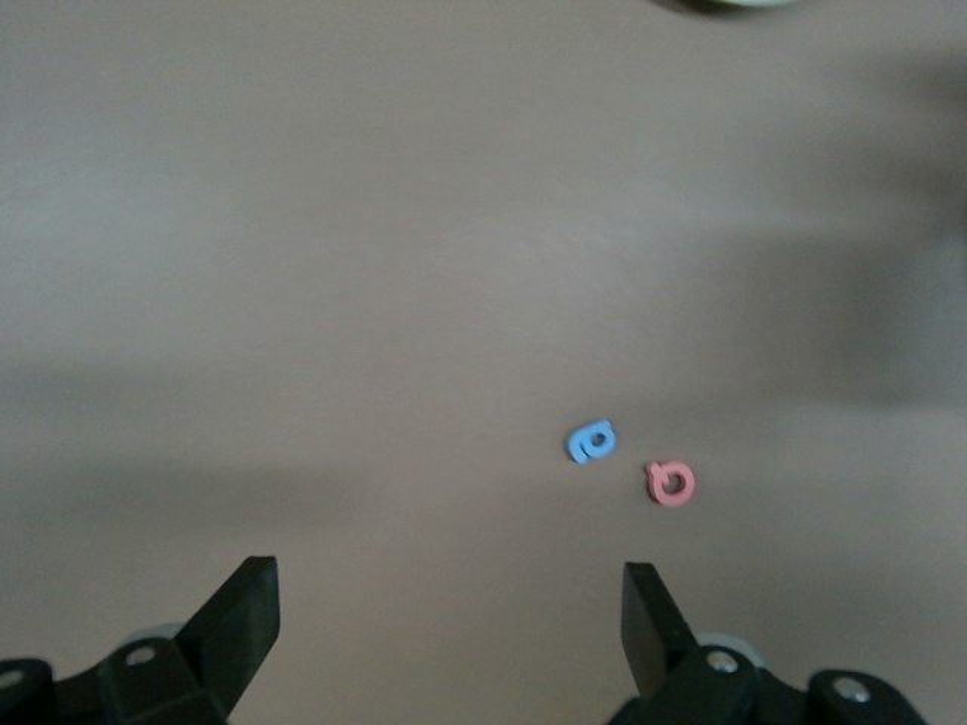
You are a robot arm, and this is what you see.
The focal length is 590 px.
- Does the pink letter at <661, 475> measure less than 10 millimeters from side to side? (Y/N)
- N.
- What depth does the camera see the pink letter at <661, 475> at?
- 420 millimeters.
